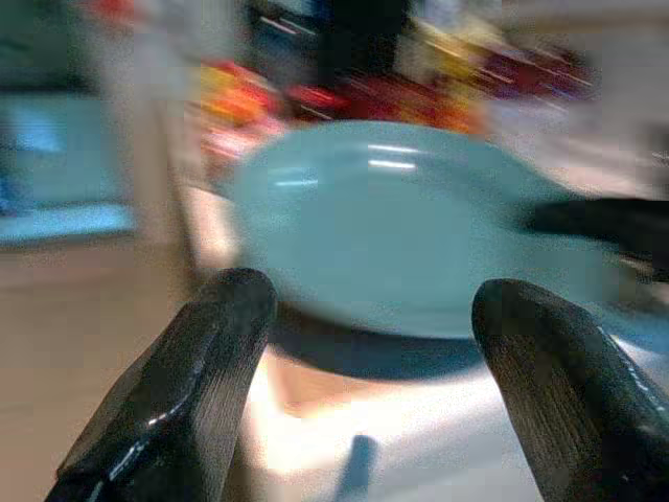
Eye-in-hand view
- straight-line distance the surface at 321,367 to the surface at 567,68: 54.1 cm
- distant one of the surface at 567,68, the surface at 199,452: the surface at 567,68
- line length the surface at 523,436 to the surface at 560,73: 60.0 cm
- which farther the surface at 410,400 or the surface at 560,73: the surface at 560,73
